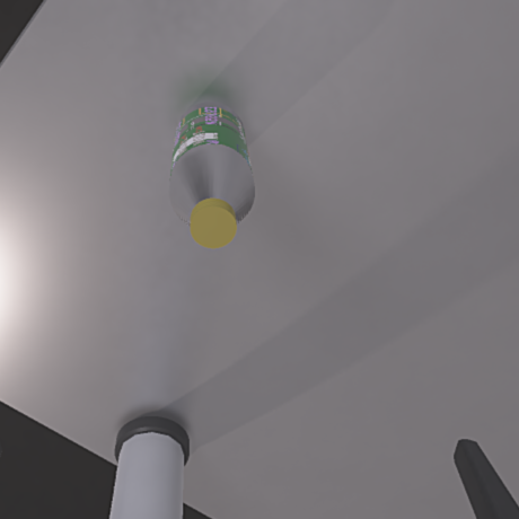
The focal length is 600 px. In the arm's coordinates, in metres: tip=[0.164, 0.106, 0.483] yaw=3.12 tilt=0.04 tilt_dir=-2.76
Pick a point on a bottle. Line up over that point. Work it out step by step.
Bottle: at (211, 174)
Where the gripper would land: (206, 29)
Error right in the image ≈ 0.001 m
Error up in the image ≈ -0.068 m
Image right, in the arm's axes = (cos(yaw), sin(yaw)) = (cos(3.12), sin(3.12)) = (-1.000, 0.022)
Image up, in the arm's axes = (-sin(yaw), cos(yaw)) = (-0.022, -1.000)
Move = error right × image right + error up × image up = 0.001 × (-1.000, 0.022) + (-0.068) × (-0.022, -1.000) = (0.000, 0.068) m
Target = tip + move = (0.164, 0.106) + (0.000, 0.068) = (0.164, 0.174) m
Length of the move = √(0.000² + 0.068²) = 0.068 m
Lined up already (within 0.02 m)? 0.068 ≥ 0.02, so no
